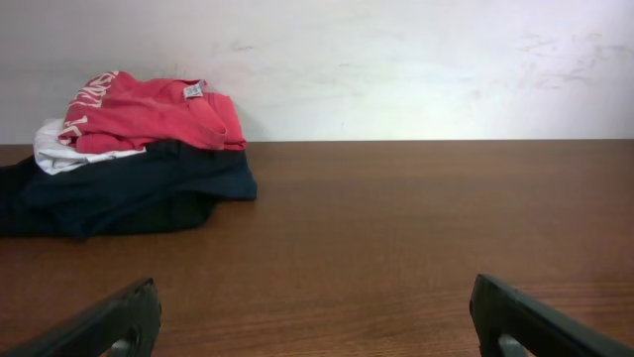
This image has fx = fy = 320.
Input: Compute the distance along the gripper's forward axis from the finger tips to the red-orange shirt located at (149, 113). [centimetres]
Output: approximately 32.1 centimetres
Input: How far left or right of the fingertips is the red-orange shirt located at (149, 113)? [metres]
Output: 0.210 metres left
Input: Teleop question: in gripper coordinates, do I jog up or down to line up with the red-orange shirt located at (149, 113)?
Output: down
